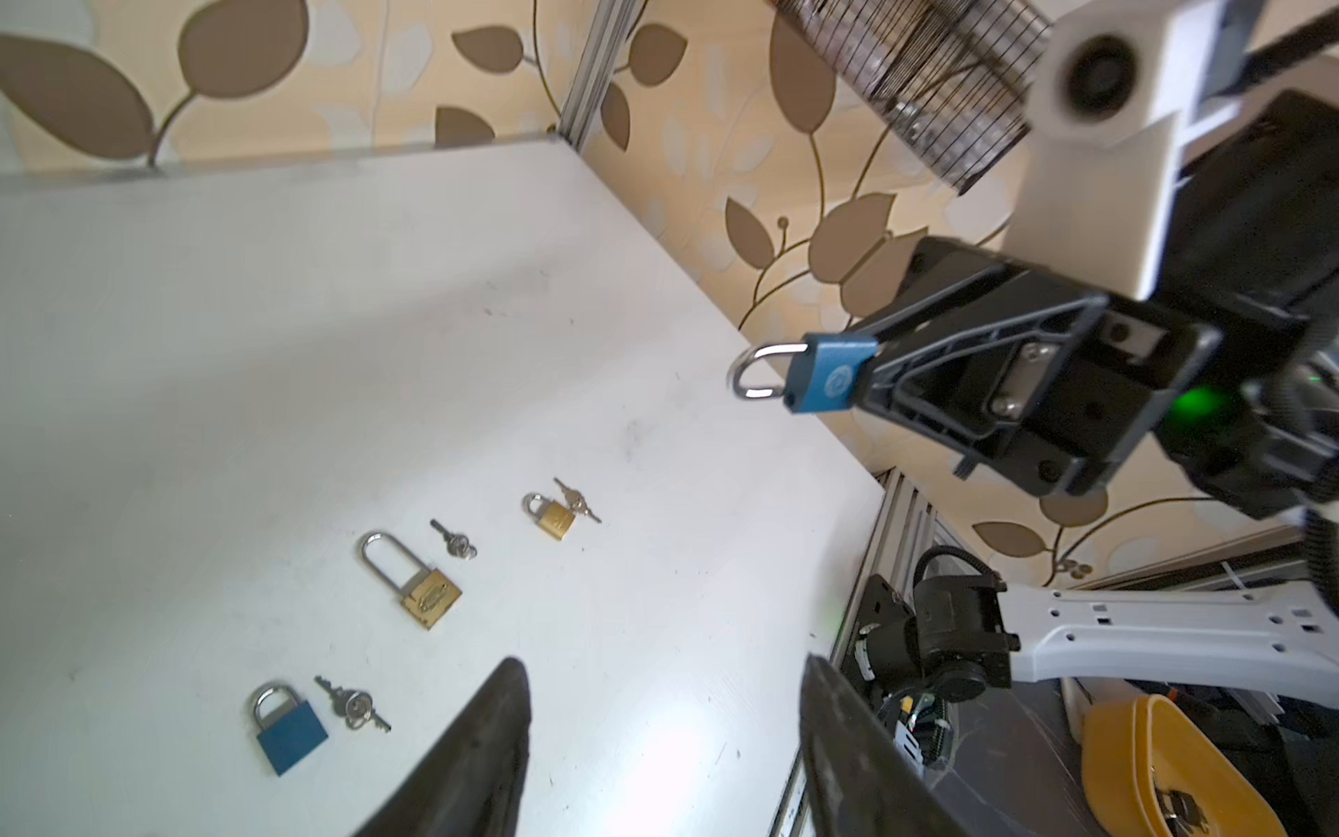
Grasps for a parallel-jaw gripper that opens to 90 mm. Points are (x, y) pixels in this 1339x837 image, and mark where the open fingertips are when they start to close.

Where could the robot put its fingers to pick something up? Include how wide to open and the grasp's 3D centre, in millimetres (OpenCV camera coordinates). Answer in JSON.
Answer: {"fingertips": [[273, 697], [316, 776]], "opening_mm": 48, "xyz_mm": [-211, 167, 262]}

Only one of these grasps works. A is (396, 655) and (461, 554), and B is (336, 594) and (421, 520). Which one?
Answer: A

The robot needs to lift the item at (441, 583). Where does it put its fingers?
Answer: [[392, 626], [453, 565]]

